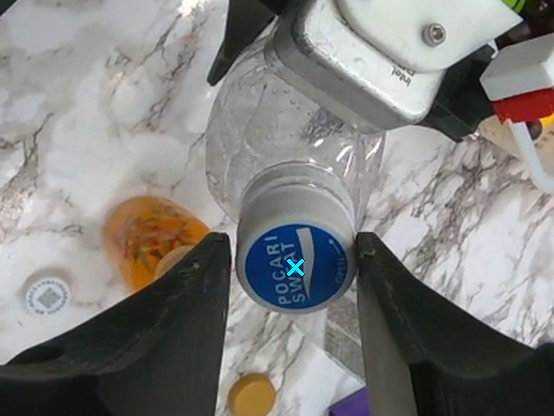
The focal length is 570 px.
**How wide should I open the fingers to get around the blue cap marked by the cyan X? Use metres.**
roughly 0.028 m

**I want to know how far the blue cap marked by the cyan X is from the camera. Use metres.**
roughly 0.141 m

